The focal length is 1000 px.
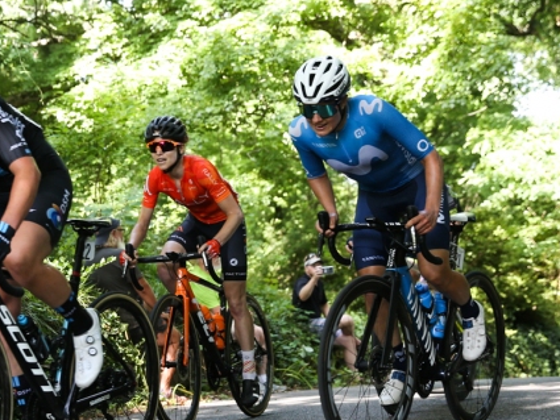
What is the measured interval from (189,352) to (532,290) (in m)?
16.2

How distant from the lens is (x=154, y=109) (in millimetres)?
17297

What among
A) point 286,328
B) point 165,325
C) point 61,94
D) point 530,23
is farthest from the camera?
point 530,23

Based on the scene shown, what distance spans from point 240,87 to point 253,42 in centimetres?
95

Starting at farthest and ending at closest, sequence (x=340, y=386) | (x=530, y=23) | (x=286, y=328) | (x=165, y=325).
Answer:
(x=530, y=23), (x=286, y=328), (x=165, y=325), (x=340, y=386)

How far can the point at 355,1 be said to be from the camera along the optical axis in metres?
20.6

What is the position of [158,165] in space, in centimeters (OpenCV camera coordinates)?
(-86, -32, 710)

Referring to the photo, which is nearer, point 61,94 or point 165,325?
point 165,325

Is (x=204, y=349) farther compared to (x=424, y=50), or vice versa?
(x=424, y=50)

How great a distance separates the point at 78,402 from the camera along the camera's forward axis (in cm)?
488

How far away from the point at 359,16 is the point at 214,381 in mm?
15260

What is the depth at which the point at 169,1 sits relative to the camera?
20.7 m

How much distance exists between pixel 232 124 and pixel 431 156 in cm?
1451

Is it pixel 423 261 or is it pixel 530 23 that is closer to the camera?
pixel 423 261

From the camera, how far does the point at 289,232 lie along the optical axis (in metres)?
25.1

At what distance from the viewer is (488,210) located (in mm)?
24175

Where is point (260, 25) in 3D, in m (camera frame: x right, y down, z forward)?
(-0.37, -3.45, 18.81)

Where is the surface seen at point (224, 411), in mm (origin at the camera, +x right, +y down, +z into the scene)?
(-454, 1654, 8156)

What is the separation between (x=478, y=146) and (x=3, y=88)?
9853 mm

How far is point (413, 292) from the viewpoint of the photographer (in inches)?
228

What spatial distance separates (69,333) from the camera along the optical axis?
495 cm

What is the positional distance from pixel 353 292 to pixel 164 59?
551 inches

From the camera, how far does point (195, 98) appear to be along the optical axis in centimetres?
1854
